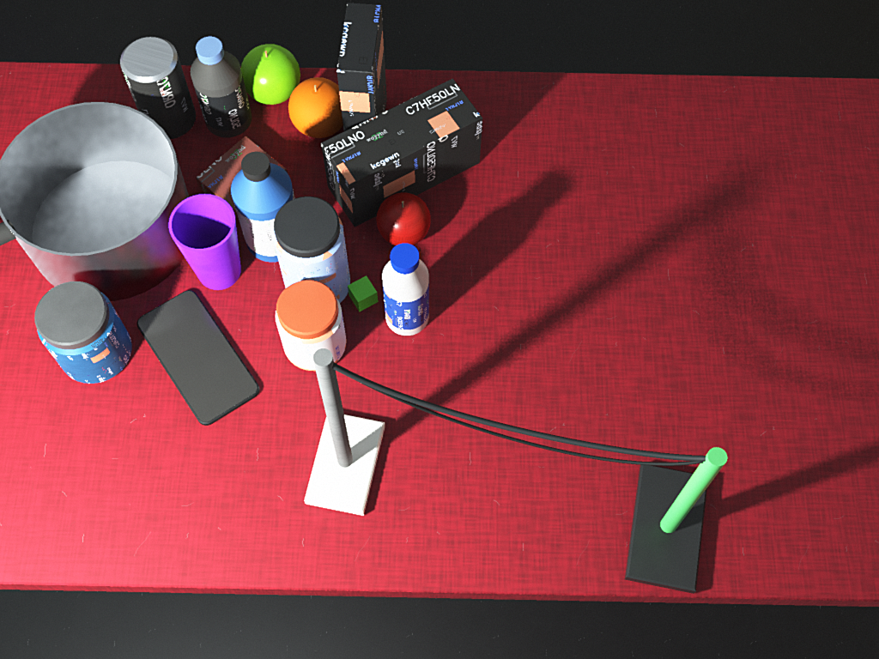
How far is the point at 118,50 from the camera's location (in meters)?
2.55

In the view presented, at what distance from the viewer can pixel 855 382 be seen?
1267mm

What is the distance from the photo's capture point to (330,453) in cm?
121.1

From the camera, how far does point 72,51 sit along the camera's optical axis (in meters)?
2.54

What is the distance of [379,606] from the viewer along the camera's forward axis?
79.64 inches

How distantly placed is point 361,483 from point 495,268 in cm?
30.7

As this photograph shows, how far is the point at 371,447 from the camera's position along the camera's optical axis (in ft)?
3.98

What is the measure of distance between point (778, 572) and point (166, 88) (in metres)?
0.87

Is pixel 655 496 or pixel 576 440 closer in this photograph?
pixel 576 440

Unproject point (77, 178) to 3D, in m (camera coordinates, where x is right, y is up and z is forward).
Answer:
(-0.440, 0.183, 1.369)

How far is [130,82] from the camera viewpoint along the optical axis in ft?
4.28

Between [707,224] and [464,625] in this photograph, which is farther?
[464,625]

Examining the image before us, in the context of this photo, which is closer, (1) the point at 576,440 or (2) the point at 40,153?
(1) the point at 576,440

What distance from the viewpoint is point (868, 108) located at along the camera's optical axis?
1426mm

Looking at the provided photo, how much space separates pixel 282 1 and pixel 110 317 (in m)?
1.60

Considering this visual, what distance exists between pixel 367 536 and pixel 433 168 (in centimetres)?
44.1

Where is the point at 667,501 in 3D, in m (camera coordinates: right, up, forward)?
(0.241, -0.182, 1.191)
